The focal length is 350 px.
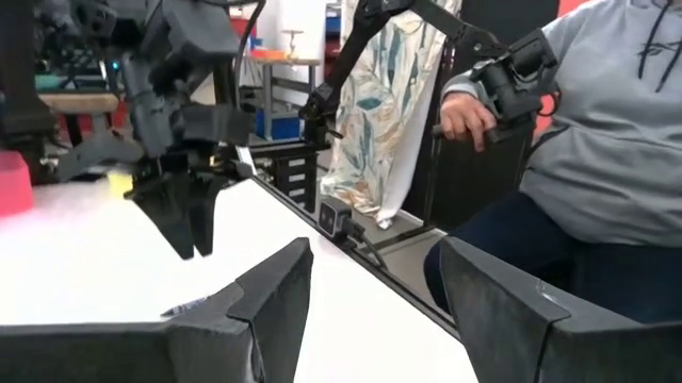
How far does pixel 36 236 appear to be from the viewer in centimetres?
46.8

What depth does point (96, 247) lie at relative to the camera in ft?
1.469

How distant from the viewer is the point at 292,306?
8.3 cm

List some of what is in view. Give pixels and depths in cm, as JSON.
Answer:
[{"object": "seated person", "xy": [597, 160], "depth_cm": 62.8}]

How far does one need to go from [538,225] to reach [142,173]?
0.736 m

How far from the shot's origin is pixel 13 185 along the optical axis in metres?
0.514

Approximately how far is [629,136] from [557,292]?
695mm

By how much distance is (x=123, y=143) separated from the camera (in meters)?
0.283

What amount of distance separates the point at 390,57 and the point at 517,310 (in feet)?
7.607

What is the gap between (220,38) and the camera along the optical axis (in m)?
0.320

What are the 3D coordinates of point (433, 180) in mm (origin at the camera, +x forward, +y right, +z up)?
(2268, 585, 100)

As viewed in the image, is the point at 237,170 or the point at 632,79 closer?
the point at 237,170

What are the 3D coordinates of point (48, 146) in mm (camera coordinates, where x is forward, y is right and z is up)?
(621, -537, 90)

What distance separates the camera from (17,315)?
0.330 m

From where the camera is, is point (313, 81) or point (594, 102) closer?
point (594, 102)

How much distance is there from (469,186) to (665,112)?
1519mm

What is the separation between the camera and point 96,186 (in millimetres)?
644

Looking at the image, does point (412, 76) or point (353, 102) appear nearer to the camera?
point (412, 76)
